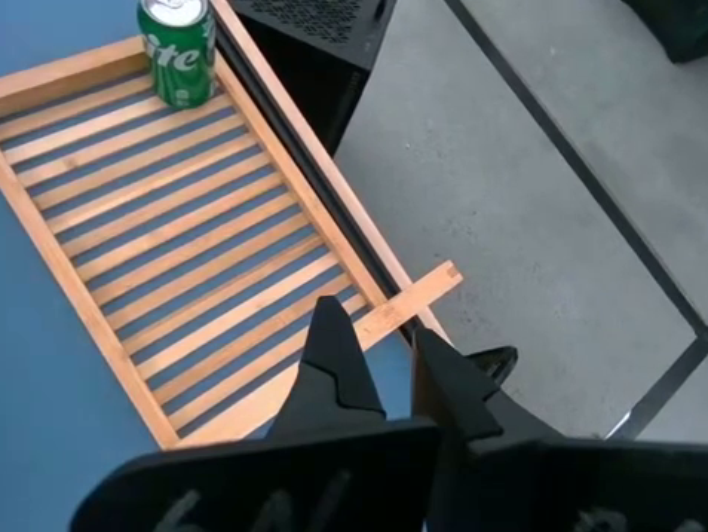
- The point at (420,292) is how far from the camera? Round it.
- Around 14 inches.
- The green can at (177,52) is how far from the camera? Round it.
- Around 17 inches.
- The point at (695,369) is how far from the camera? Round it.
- Around 63 inches.
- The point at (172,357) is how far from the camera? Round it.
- Around 18 inches.
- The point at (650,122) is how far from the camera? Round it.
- Around 76 inches.
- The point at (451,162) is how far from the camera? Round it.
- Around 64 inches.
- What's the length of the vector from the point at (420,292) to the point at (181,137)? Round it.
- Straight line: 12 inches.
